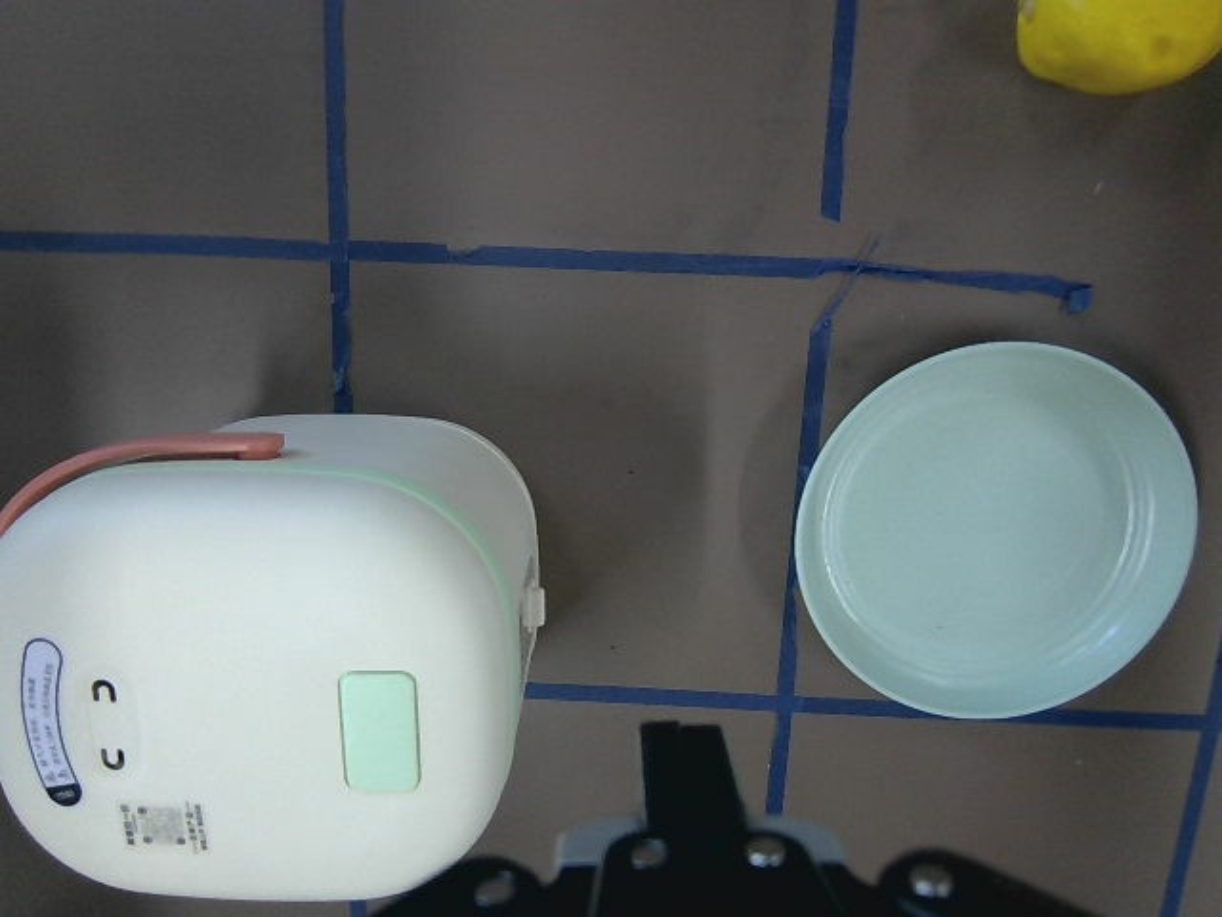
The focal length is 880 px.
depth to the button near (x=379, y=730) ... 299mm
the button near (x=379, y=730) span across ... 25mm
